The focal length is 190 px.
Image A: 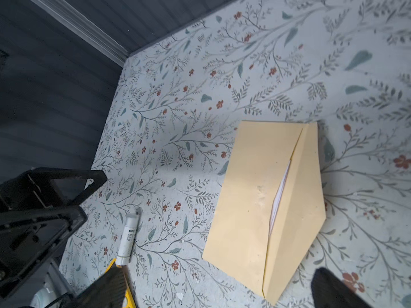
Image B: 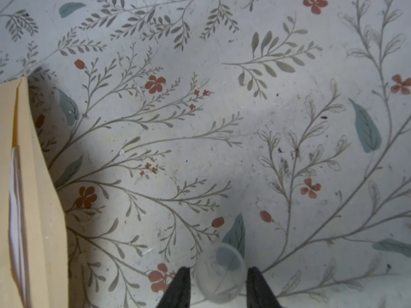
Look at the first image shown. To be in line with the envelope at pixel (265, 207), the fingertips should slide 0.07 m to the right.
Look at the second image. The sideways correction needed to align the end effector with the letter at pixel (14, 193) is 0.15 m to the left.
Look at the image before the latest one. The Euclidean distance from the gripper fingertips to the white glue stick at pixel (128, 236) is 0.37 m.
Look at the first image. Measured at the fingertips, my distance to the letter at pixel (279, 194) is 0.19 m.
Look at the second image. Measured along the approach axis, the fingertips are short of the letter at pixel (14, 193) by 0.06 m.
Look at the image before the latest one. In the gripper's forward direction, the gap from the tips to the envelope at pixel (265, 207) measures 0.15 m.
